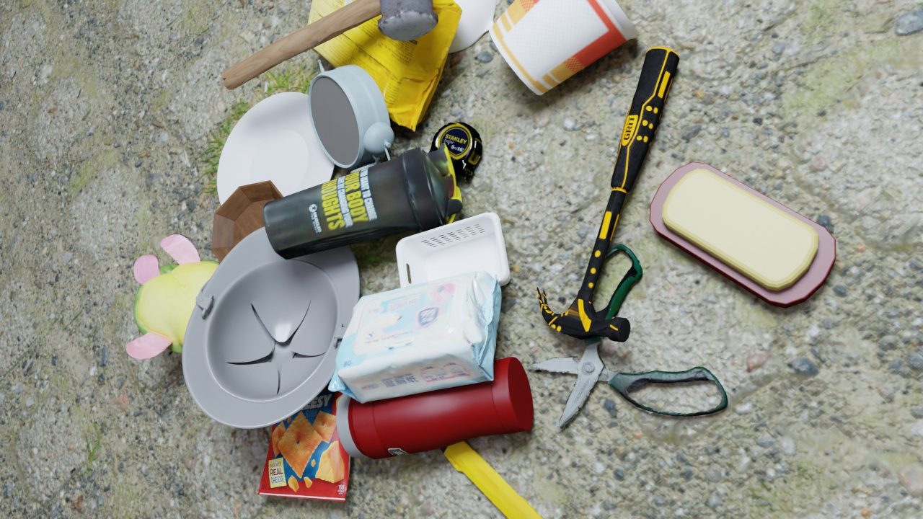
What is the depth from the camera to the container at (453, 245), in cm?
74.8
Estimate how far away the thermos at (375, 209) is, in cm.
76.4
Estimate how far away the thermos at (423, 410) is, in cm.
70.9
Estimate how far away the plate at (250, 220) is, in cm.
88.1
